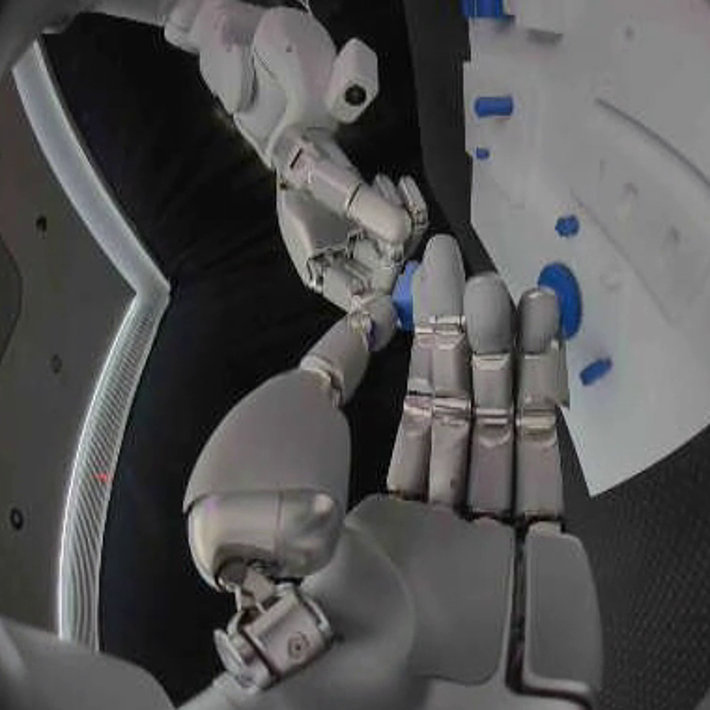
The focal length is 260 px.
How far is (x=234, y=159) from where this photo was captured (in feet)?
2.801

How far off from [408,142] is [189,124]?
0.817m

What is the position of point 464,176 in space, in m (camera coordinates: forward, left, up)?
(0.388, -0.194, 0.262)

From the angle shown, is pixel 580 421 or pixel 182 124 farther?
pixel 182 124

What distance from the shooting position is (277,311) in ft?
3.567

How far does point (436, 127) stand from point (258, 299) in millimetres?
956

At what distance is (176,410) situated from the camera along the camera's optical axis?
3.281 feet

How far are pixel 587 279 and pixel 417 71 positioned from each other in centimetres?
59.6

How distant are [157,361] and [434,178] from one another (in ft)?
4.979

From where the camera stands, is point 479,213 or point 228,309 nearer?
point 479,213

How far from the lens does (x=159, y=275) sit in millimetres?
1352

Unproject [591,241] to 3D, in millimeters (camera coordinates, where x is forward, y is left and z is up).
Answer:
(130, -177, 69)

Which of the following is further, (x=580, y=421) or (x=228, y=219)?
(x=228, y=219)

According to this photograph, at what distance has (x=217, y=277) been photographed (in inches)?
52.34

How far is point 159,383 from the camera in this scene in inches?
43.83

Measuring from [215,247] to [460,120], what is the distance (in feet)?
4.339

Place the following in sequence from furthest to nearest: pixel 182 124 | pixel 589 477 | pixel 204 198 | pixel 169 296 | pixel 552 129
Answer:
pixel 169 296
pixel 204 198
pixel 182 124
pixel 589 477
pixel 552 129

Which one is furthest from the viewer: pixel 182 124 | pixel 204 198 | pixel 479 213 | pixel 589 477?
pixel 204 198

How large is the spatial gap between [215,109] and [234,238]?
57.2cm

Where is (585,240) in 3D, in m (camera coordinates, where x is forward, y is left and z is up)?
(0.136, -0.178, 0.073)

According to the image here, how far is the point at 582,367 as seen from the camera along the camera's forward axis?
0.168 meters

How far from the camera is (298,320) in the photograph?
1030 mm

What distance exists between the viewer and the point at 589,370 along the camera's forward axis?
13.5cm
